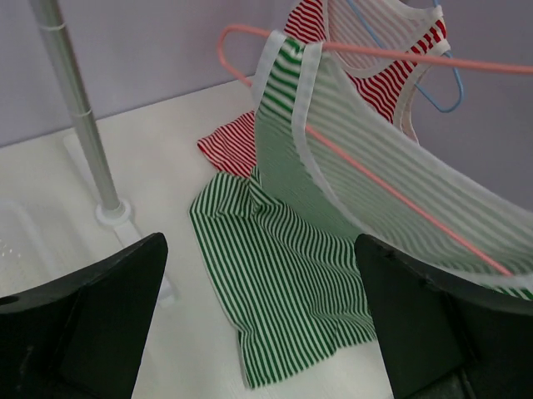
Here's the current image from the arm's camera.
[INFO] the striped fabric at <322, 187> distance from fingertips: 15.8 cm.
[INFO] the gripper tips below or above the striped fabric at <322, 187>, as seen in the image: Below.
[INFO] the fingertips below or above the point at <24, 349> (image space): Above.
